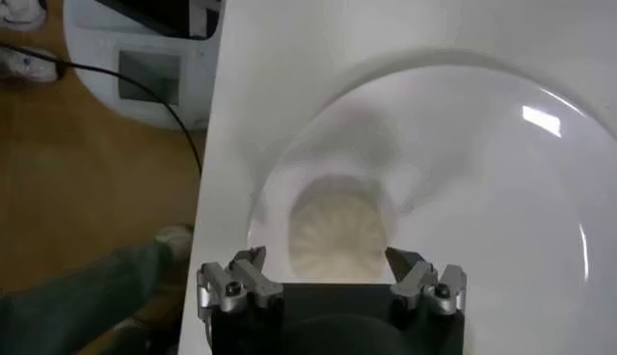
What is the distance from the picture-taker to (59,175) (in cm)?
109.3

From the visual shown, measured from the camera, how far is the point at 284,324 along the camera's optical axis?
0.135 metres

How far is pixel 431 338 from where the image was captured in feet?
0.431

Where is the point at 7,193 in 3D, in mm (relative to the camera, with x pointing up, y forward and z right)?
(-51, 1111, -1081)

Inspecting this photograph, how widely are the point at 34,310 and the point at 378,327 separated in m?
0.742

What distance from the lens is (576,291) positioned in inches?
10.15

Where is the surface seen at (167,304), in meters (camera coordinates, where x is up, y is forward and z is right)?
(-0.436, 1.092, -0.505)

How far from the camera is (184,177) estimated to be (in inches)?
41.68

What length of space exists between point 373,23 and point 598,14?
18.3cm

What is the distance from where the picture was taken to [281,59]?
0.274 m

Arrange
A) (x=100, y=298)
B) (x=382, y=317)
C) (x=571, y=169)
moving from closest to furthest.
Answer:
1. (x=382, y=317)
2. (x=571, y=169)
3. (x=100, y=298)

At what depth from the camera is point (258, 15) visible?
27.5 cm

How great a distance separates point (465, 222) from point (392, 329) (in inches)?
6.47

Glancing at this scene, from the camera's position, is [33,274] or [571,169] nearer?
[571,169]

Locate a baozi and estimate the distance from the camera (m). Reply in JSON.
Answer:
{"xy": [337, 236], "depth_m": 0.252}

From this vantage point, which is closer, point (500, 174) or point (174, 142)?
point (500, 174)

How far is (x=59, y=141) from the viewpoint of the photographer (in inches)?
42.89

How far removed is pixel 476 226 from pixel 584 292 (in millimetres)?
101
